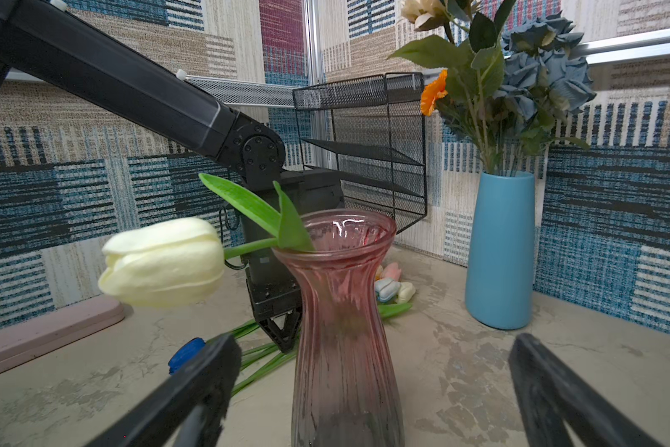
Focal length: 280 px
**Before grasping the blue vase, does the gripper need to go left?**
no

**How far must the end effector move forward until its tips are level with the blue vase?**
approx. 262 mm

